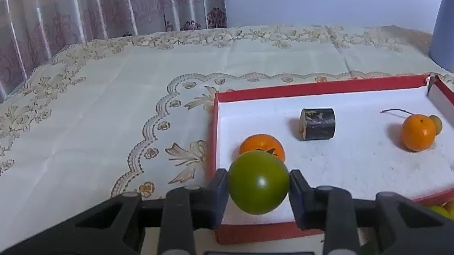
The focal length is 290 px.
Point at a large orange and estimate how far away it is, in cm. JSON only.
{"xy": [419, 132], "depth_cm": 27.3}
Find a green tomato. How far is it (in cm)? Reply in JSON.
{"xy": [258, 177], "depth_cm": 13.2}
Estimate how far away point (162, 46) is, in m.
0.566
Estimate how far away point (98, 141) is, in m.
0.321
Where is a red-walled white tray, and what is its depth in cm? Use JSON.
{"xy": [366, 160], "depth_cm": 28.4}
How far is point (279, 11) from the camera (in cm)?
122.4
